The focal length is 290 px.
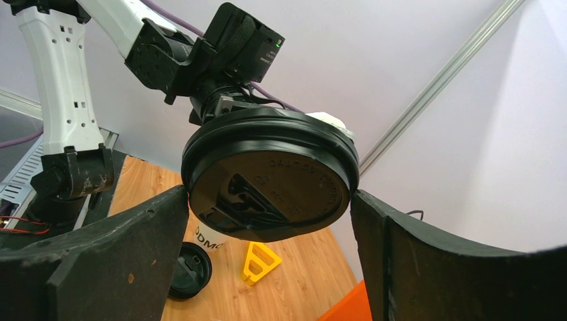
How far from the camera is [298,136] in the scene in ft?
0.390

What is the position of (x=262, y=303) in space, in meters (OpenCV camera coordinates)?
(-0.038, 0.299, 0.590)

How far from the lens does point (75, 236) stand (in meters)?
0.084

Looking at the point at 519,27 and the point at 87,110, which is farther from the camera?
the point at 519,27

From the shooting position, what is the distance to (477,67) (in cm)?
81.6

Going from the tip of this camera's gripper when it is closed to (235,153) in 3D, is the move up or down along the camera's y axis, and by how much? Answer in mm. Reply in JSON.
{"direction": "up", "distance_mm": 20}

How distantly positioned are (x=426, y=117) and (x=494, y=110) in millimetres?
185

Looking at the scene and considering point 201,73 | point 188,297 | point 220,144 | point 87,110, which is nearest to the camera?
point 220,144

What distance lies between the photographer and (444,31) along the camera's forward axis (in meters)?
0.805

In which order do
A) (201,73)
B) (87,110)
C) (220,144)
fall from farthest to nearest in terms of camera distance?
(87,110) → (201,73) → (220,144)

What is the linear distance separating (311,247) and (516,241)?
49.4 centimetres

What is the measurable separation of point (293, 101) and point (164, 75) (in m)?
0.543

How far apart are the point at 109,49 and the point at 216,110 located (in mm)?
564

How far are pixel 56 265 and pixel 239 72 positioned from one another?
24.8 cm

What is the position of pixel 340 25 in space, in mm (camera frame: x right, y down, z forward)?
(152, -339, 723)

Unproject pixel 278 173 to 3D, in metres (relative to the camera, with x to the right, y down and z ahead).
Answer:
(-0.001, 0.006, 0.125)

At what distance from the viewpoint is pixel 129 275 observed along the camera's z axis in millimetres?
92

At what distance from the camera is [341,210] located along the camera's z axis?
0.141 m

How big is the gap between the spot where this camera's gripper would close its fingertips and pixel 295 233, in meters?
0.026

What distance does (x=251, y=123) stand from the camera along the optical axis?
0.118m

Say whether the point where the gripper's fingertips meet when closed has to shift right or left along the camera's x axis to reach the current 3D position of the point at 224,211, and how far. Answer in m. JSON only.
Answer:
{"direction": "left", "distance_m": 0.022}

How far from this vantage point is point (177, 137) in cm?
78.5

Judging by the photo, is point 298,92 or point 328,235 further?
point 328,235

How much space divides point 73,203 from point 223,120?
0.446 metres

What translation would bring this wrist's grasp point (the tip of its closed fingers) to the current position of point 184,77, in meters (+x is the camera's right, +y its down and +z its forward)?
(-0.092, -0.101, 0.145)

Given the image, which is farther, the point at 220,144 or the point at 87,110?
the point at 87,110

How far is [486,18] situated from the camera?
81.3 cm
